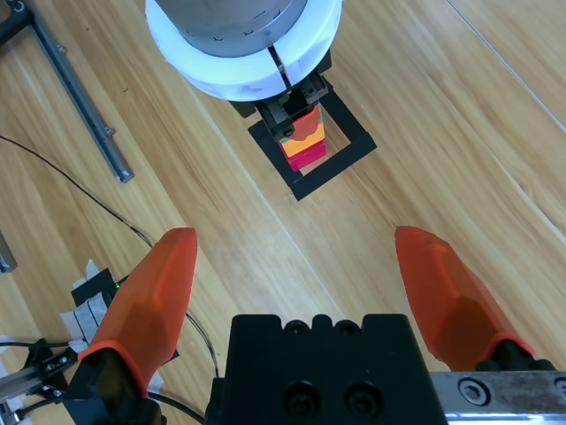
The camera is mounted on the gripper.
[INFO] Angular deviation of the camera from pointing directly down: 11°
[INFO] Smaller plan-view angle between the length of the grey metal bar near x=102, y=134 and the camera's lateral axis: 57°
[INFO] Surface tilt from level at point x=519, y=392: 50°
